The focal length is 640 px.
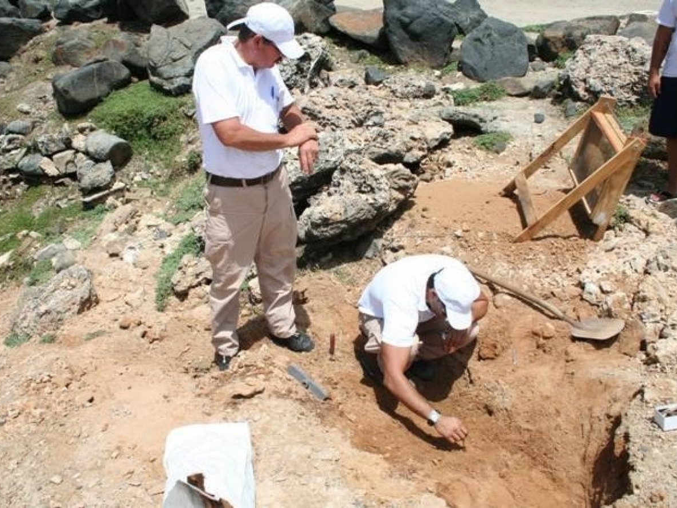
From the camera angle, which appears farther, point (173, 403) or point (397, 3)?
point (397, 3)

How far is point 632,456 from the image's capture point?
10.7ft

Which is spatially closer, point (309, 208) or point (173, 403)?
point (173, 403)

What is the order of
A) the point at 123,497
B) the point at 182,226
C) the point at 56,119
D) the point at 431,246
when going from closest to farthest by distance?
the point at 123,497 < the point at 431,246 < the point at 182,226 < the point at 56,119

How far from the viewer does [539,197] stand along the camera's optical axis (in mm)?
5430

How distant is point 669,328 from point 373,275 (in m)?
2.13

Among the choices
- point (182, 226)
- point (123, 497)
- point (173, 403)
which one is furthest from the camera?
point (182, 226)

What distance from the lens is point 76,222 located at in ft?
23.2

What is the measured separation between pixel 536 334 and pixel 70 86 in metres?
6.55

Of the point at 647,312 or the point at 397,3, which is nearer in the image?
the point at 647,312

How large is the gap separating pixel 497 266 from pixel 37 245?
4866 millimetres

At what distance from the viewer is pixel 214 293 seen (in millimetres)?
3966

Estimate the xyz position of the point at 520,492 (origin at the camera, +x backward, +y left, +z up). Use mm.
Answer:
(-3647, -1042, -1370)

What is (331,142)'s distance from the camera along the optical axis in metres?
5.39

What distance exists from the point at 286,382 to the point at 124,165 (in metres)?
4.64

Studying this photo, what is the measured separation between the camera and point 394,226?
207 inches

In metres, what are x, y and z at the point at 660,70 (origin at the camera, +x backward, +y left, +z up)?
(-5.58, -2.82, 1.61)

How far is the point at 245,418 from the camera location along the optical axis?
3621 millimetres

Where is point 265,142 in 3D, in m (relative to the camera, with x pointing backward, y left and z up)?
(-3.44, 0.39, 0.60)

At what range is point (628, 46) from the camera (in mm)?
7119

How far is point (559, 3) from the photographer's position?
40.4ft

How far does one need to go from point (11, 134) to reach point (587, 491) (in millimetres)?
7892

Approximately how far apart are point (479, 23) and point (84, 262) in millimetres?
6880
